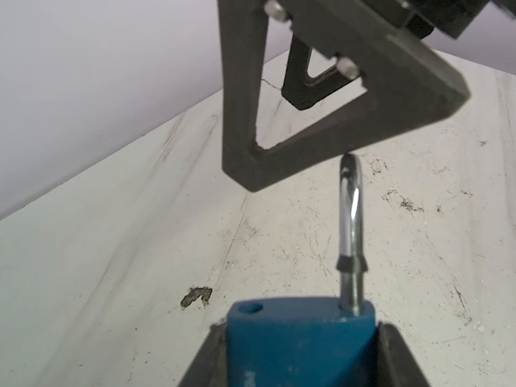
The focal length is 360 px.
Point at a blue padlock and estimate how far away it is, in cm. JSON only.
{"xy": [301, 342], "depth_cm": 8.7}
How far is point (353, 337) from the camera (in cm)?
8.7
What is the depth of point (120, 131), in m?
0.559
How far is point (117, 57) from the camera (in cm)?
51.5
